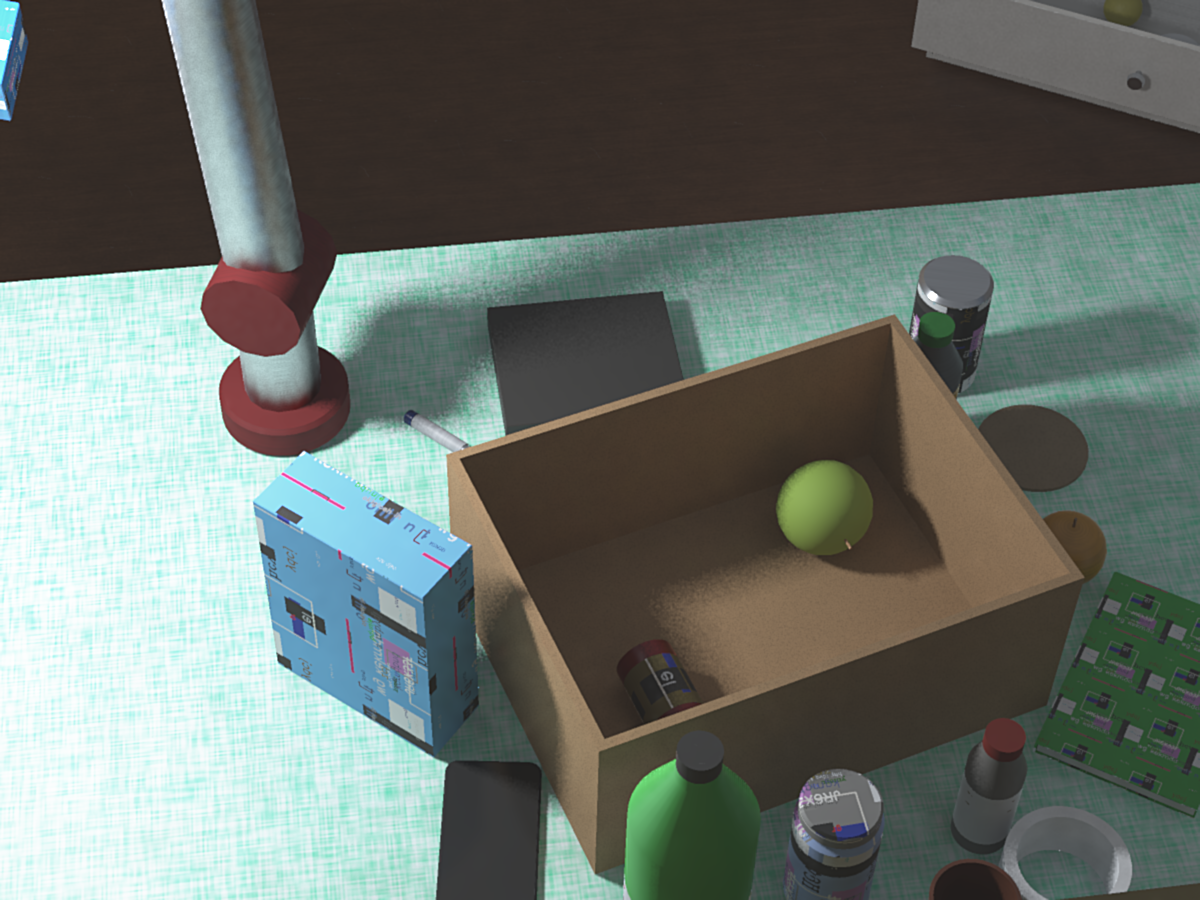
Looking through the camera, the book at pixel 1134,697 is about 1.8 meters away.
The z-distance from the camera to the bottle at pixel 990,788 is 1.7 meters.
Looking at the point at 635,214 and the box at pixel 370,602, the camera sits closer to the box at pixel 370,602.
The camera is separated from the point at 985,546 by 1.8 meters.
The camera is separated from the point at 1033,531 by 1.7 meters.
